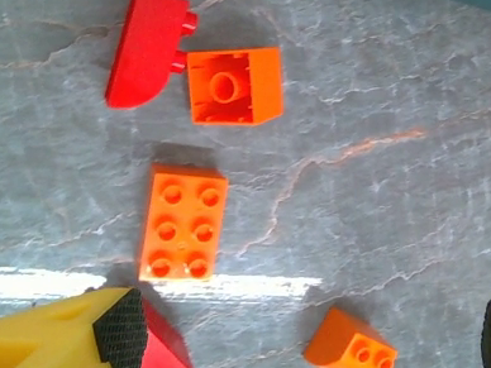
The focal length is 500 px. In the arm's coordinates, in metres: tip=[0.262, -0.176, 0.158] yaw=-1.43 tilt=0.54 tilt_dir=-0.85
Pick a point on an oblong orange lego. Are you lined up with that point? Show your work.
Oblong orange lego: at (181, 224)
Where the gripper would land: (175, 164)
Gap right in the picture ≈ -0.001 m
Gap up in the picture ≈ -0.025 m
Picture right, in the arm's axes = (cos(yaw), sin(yaw)) = (cos(-1.43), sin(-1.43)) = (0.140, -0.990)
Picture up, in the arm's axes = (-sin(yaw), cos(yaw)) = (0.990, 0.140)
Move = gap right × picture right + gap up × picture up = -0.001 × (0.140, -0.990) + (-0.025) × (0.990, 0.140) = (-0.025, -0.003) m
Goal = tip + move = (0.262, -0.176) + (-0.025, -0.003) = (0.237, -0.179) m
Length of the move = √((-0.025)² + (-0.003)²) = 0.025 m
Lined up (within 0.02 m)? 0.025 ≥ 0.02, so no
